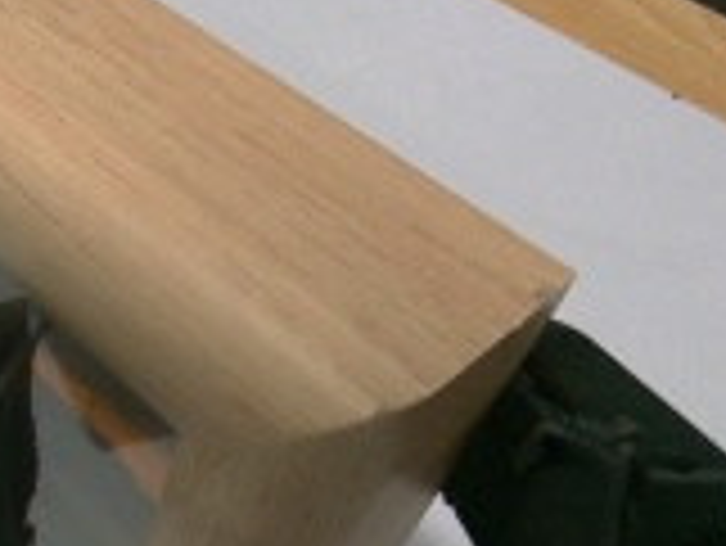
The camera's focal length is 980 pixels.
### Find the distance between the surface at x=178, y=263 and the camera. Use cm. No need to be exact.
7 cm

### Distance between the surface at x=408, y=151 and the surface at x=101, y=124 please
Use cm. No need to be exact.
21 cm

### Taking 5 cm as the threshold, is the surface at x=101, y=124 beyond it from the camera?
yes

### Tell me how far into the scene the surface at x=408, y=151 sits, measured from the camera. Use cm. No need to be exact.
29 cm

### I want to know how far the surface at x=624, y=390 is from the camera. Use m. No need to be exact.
0.09 m

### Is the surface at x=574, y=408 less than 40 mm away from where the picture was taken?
no

